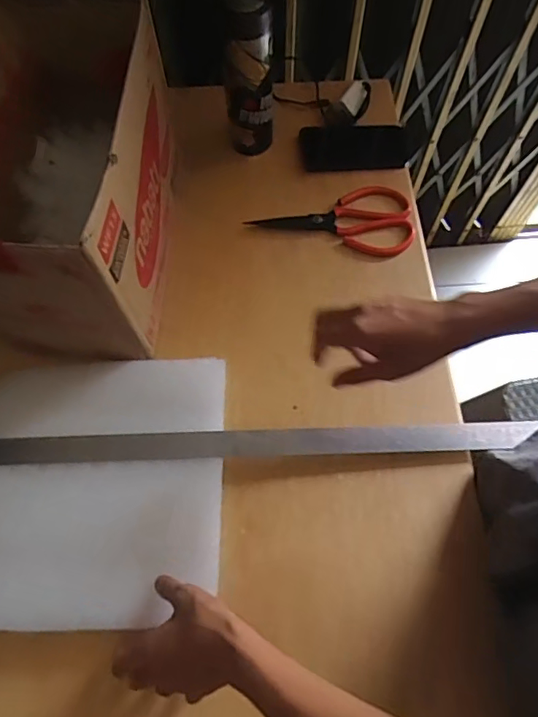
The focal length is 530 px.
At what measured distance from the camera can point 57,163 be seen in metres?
0.648

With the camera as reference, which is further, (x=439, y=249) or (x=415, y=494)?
(x=439, y=249)

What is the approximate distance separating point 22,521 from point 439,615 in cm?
42.0

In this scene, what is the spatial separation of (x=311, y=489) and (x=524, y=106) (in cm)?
99.9

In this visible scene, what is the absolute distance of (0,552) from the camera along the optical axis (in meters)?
0.533

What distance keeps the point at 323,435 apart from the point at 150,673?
0.889 ft

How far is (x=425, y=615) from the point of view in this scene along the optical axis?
542 mm

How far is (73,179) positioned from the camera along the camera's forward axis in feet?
2.177

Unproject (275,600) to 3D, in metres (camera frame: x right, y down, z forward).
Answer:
(0.007, 0.241, 0.561)

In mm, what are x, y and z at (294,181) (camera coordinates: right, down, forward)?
(37, -259, 754)

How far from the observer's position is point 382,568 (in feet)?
1.849

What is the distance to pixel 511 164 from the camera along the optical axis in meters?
1.273

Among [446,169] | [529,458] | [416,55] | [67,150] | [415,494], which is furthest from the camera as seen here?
[446,169]

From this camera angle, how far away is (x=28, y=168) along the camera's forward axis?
627mm

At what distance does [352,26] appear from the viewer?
89.0cm

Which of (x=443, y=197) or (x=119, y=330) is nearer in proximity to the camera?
(x=119, y=330)

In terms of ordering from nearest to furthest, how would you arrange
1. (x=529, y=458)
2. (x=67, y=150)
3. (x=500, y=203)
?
(x=529, y=458)
(x=67, y=150)
(x=500, y=203)

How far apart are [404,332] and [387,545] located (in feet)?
0.812

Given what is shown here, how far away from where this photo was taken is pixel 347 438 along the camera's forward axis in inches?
23.65

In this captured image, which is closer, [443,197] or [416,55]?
[416,55]

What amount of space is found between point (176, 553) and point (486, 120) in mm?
1097

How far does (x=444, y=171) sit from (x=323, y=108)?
0.618 m

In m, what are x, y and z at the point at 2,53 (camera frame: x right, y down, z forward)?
(-0.283, -0.324, 0.539)
